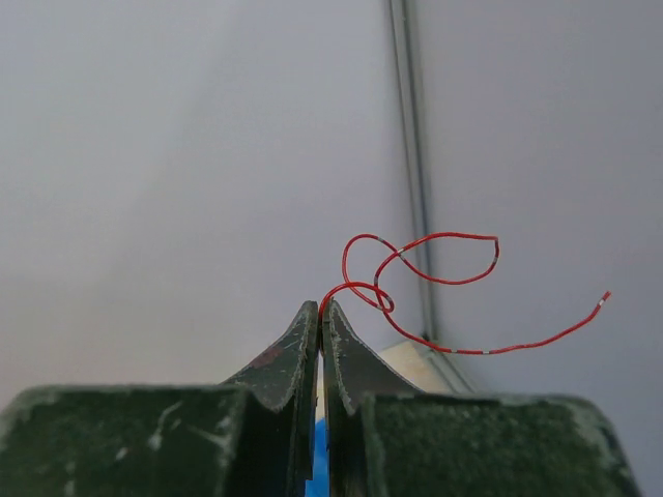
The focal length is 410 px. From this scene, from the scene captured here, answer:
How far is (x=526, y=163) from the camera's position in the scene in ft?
1.597

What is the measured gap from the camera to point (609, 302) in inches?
17.27

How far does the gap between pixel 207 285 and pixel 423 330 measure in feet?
1.671

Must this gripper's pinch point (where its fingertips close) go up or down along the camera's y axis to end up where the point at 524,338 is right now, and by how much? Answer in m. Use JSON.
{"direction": "down", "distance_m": 0.110}

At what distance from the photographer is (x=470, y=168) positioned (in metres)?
0.596

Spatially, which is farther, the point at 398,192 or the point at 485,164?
the point at 398,192

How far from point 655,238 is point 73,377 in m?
0.861

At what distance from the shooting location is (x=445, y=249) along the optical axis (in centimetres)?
75.0

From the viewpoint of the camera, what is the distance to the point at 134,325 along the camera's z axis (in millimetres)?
700

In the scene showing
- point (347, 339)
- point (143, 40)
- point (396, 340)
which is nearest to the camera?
point (347, 339)

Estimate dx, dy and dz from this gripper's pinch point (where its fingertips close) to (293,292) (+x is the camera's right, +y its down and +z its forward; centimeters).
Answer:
(-6.8, 5.7, 62.7)

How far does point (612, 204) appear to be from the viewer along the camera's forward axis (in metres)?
0.398

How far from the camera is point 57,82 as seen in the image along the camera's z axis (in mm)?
501

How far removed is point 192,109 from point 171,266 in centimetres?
25.7

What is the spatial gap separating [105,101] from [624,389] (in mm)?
727

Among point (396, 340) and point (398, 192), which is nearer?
point (398, 192)

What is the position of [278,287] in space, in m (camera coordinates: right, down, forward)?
(-0.099, 0.066, 0.759)

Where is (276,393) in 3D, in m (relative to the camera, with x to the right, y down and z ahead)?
(-0.009, 0.024, 0.069)

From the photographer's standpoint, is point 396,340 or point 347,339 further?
point 396,340

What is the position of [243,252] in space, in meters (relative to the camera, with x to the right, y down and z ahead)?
(-0.151, 0.000, 0.701)

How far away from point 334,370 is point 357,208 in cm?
65.5

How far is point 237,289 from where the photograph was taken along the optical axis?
2.403 feet

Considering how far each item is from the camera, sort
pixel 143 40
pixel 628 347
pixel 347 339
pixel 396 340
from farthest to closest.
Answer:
1. pixel 396 340
2. pixel 143 40
3. pixel 628 347
4. pixel 347 339

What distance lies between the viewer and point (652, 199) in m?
0.360

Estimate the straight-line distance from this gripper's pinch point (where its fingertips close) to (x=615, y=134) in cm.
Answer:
37.0

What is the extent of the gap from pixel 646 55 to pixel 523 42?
13.5cm

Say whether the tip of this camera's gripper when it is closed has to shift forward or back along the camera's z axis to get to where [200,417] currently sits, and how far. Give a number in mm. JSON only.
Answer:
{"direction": "back", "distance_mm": 117}
